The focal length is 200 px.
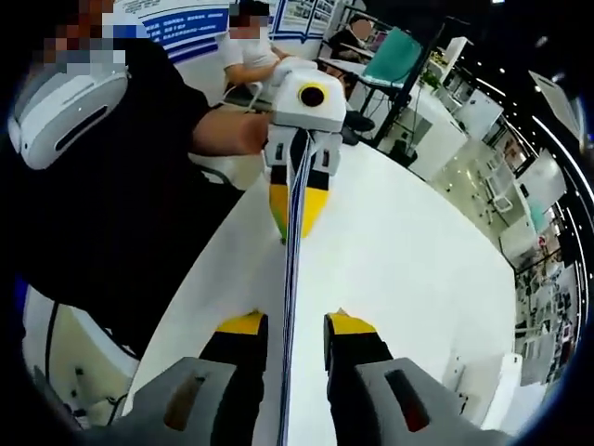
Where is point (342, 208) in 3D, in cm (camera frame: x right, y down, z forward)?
(9.0, -3.4, 37.5)

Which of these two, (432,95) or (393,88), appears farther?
(432,95)

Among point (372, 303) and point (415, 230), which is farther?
point (415, 230)

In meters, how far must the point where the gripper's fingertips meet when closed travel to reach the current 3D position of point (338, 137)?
0.169

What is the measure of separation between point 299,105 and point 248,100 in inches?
49.38

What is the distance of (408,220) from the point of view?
1.332 ft

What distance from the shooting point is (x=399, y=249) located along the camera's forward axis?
14.19 inches

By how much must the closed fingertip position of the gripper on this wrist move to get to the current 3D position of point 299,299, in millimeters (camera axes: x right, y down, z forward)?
(-6, 54, 149)

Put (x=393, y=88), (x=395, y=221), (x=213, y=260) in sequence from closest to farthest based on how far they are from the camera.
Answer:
(x=213, y=260) → (x=395, y=221) → (x=393, y=88)

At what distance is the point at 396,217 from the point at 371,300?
20.2 centimetres

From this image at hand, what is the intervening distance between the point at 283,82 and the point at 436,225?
1.623 ft

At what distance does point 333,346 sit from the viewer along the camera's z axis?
0.075 metres

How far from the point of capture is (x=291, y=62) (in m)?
0.155

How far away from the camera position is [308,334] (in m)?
0.253

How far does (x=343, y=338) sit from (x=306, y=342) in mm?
204

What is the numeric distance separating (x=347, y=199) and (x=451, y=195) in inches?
105.59

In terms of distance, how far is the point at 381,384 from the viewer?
4.4 centimetres

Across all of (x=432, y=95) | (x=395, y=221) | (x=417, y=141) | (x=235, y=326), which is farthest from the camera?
(x=432, y=95)

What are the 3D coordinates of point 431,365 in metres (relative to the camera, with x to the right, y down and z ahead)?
(0.277, 0.286, 0.249)

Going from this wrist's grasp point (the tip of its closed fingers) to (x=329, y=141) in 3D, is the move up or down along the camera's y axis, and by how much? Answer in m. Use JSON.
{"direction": "up", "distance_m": 0.145}

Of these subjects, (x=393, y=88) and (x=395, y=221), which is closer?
(x=395, y=221)

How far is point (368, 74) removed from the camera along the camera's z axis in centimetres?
50.2

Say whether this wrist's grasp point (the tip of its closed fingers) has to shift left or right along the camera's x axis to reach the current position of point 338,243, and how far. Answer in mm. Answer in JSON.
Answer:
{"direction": "right", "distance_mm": 63}

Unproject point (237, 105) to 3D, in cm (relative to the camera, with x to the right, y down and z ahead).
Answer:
(-42.3, -86.6, 117.0)

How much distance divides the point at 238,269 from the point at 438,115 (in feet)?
6.465

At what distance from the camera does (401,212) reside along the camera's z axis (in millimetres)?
412

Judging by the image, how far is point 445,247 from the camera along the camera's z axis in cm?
39.9
